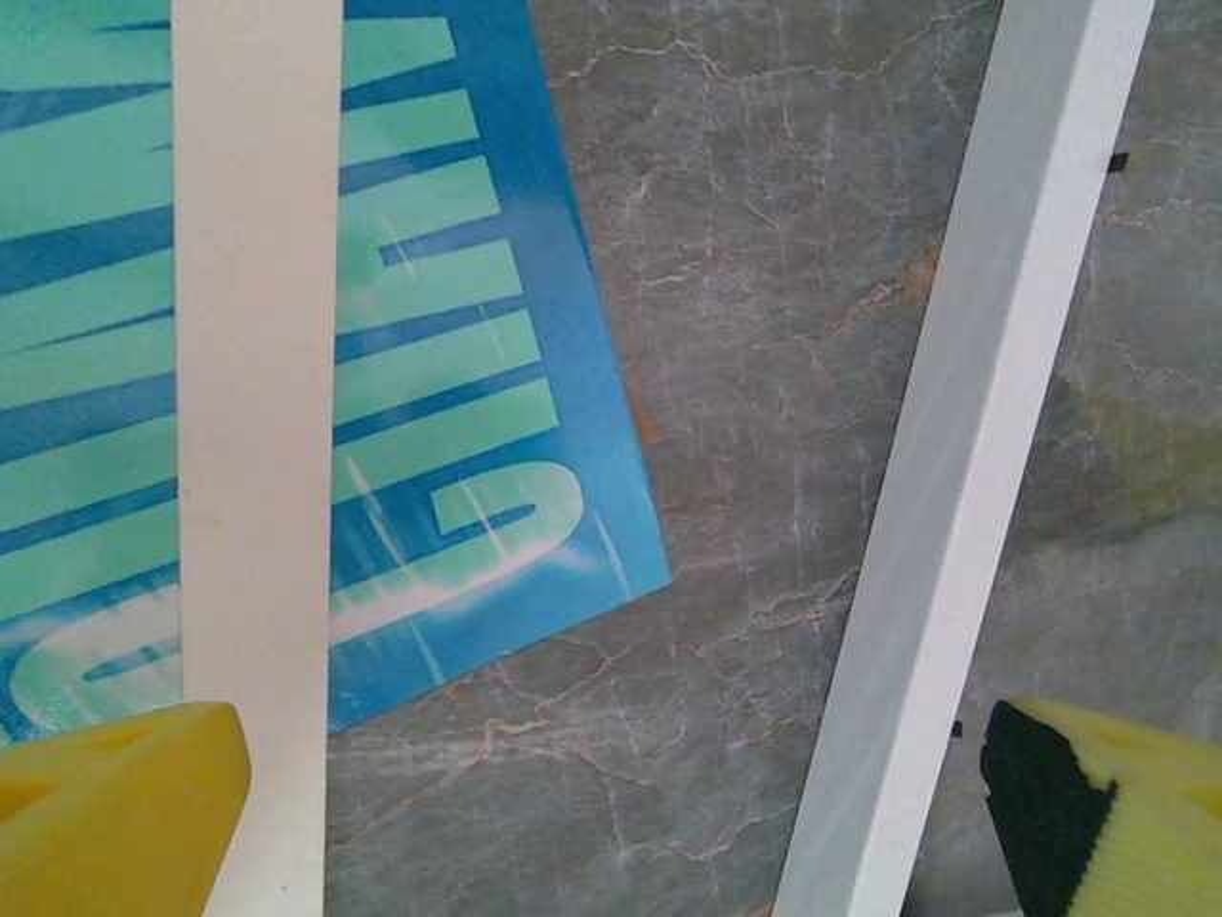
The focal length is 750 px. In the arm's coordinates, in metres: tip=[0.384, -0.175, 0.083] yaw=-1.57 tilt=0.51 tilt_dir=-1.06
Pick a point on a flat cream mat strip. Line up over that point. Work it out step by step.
Flat cream mat strip: at (258, 383)
Going straight down, the gripper lands at: (468, 570)
Error right in the image ~ -0.035 m
Error up in the image ~ 0.040 m
Image right, in the arm's axes = (cos(yaw), sin(yaw)) = (cos(-1.57), sin(-1.57)) = (0.001, -1.000)
Image up, in the arm's axes = (-sin(yaw), cos(yaw)) = (1.000, 0.001)
Move = error right * image right + error up * image up = -0.035 * (0.001, -1.000) + 0.040 * (1.000, 0.001) = (0.040, 0.035) m
Goal = tip + move = (0.384, -0.175) + (0.040, 0.035) = (0.424, -0.140) m
Distance to move = sqrt(0.040**2 + 0.035**2) = 0.053 m
Lined up to begin with (within 0.02 m)? 0.053 >= 0.02, so no
